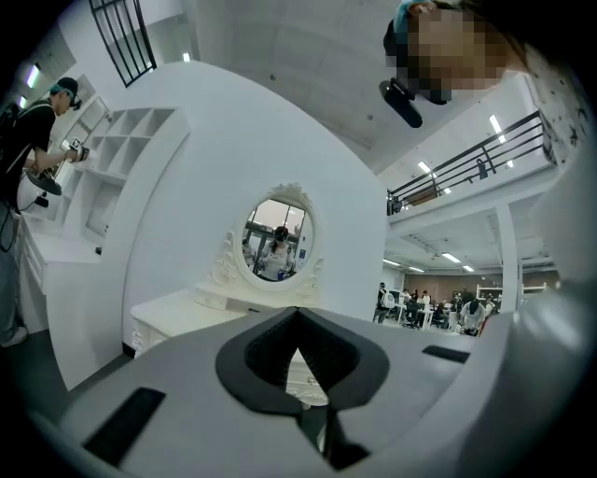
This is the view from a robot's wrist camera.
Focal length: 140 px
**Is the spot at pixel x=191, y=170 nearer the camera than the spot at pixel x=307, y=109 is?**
yes

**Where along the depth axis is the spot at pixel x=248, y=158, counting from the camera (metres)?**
The camera is separated from the spot at pixel x=248, y=158 by 0.903m.

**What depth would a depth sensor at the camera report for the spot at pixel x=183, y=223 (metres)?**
The distance between the camera and the spot at pixel x=183, y=223 comes out to 0.739m.

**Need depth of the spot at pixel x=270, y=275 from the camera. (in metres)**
Relative to the camera, the spot at pixel x=270, y=275 sits at a depth of 0.843m.

